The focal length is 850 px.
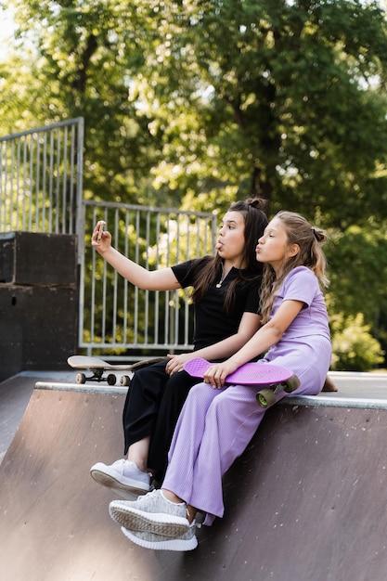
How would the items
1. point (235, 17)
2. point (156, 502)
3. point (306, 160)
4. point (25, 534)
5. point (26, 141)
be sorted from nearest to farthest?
point (156, 502), point (25, 534), point (26, 141), point (235, 17), point (306, 160)

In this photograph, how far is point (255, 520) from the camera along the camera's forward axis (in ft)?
11.2

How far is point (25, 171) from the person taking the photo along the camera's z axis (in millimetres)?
8070

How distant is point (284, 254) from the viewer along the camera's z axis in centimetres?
408

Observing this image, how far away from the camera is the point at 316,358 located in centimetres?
380

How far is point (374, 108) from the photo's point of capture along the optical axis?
1780 centimetres

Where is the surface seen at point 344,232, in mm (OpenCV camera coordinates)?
(3684, -1412, 20703)

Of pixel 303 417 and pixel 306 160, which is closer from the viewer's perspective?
pixel 303 417

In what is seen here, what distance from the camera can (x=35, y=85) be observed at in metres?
20.9

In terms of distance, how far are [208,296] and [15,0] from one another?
14.9 meters

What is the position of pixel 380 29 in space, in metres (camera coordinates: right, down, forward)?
(3.50, -4.91, 15.97)

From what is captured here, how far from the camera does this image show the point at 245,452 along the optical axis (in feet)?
12.1

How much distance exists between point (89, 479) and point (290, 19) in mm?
13457

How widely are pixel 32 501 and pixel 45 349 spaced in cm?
317

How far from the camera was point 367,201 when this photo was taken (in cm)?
2028

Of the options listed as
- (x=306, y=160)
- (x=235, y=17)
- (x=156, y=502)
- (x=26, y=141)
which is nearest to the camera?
(x=156, y=502)

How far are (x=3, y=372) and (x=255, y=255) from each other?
3419 millimetres

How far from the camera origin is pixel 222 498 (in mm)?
3490

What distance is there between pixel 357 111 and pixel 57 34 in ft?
21.2

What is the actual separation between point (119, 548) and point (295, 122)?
15.9m

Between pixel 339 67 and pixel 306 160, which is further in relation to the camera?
pixel 306 160

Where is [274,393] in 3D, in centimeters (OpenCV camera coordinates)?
(34, 44, 358)

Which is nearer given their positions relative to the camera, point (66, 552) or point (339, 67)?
point (66, 552)
